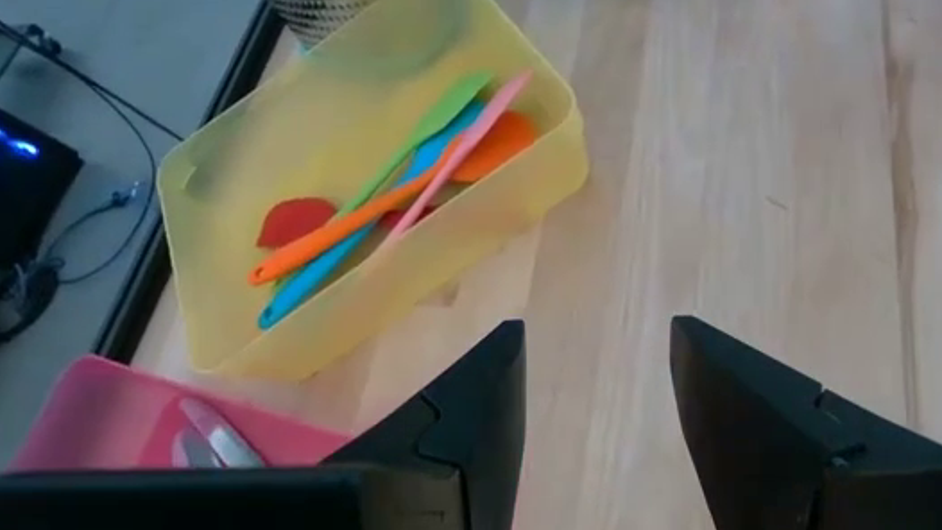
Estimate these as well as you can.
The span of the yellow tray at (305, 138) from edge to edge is 25.6 cm.
